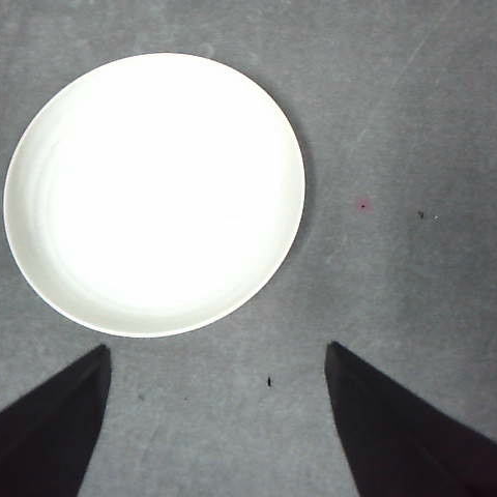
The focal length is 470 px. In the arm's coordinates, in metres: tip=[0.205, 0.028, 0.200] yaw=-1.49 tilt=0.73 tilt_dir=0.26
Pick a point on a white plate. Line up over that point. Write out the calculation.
White plate: at (153, 196)
Going straight down, the gripper lands at: (260, 393)
Error right in the image ≈ -0.070 m
Error up in the image ≈ 0.133 m
Image right, in the arm's axes = (cos(yaw), sin(yaw)) = (cos(-1.49), sin(-1.49)) = (0.081, -0.997)
Image up, in the arm's axes = (-sin(yaw), cos(yaw)) = (0.997, 0.081)
Move = error right · image right + error up · image up = -0.070 · (0.081, -0.997) + 0.133 · (0.997, 0.081) = (0.127, 0.081) m
Goal = tip + move = (0.205, 0.028) + (0.127, 0.081) = (0.332, 0.109) m
Distance to move = √(0.127² + 0.081²) = 0.151 m
Already lined up (within 0.02 m)? 0.151 ≥ 0.02, so no
